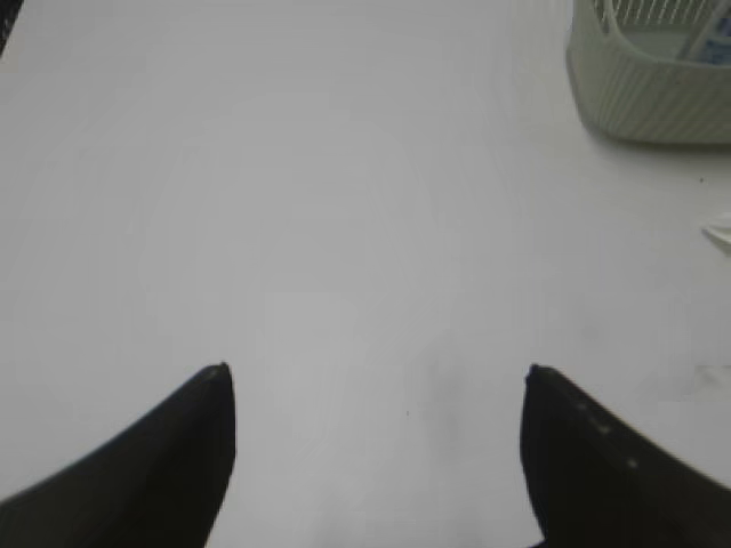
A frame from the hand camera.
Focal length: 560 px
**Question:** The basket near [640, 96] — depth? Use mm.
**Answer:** It's about 420 mm away.

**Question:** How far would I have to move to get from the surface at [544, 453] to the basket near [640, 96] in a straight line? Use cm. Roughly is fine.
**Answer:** Straight line: 39 cm.

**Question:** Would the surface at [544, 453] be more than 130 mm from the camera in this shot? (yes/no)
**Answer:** No

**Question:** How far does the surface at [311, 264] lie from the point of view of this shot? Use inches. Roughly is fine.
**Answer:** Estimated at 16 in.

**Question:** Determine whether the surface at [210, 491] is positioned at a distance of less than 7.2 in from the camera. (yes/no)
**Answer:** Yes

